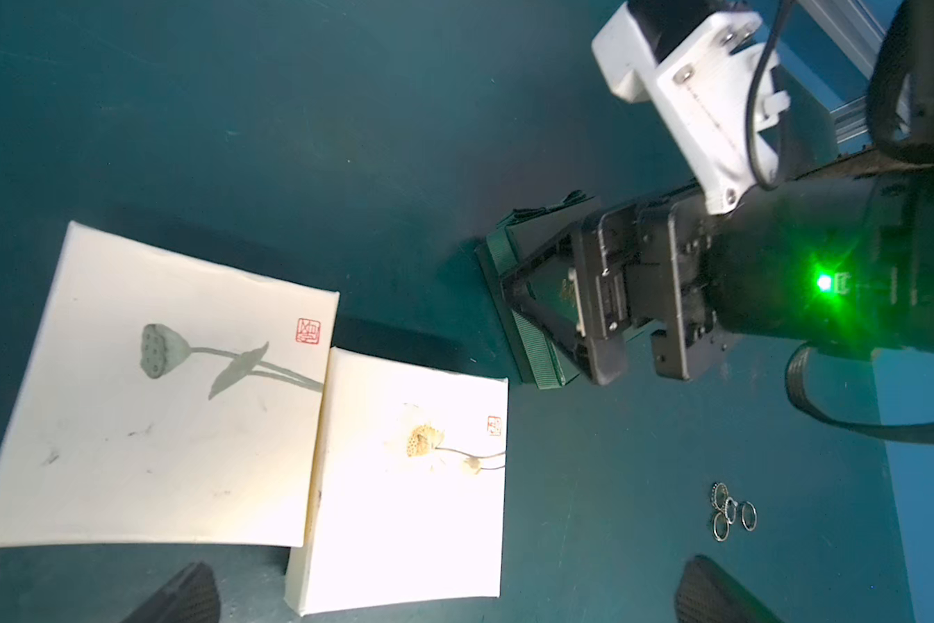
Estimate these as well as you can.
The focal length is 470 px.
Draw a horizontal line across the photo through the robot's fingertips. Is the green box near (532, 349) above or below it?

In the photo, the green box near (532, 349) is above the robot's fingertips.

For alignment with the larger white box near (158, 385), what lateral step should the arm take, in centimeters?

Measured left/right from the fingertips, the larger white box near (158, 385) sits 9.0cm left.

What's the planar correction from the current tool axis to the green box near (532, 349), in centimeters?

To line the gripper up with the green box near (532, 349) in its own frame, it should move 4.5cm right and 5.1cm down.

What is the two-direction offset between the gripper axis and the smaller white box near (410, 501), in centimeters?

The in-plane displacement from the gripper axis to the smaller white box near (410, 501) amounts to 1.5cm left and 6.2cm down.

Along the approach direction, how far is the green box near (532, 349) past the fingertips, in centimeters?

The remaining forward travel before the fingers are even with the green box near (532, 349) is 14.9cm.

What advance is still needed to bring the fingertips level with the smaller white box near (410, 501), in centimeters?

The forward distance from the fingertips along the approach axis to the smaller white box near (410, 501) is 6.6cm.

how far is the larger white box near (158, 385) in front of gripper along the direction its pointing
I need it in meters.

Counting only the direction the gripper points, the larger white box near (158, 385) is ahead of the jaw tips by 0.055m.

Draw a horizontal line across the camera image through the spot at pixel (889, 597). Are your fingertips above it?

Yes.

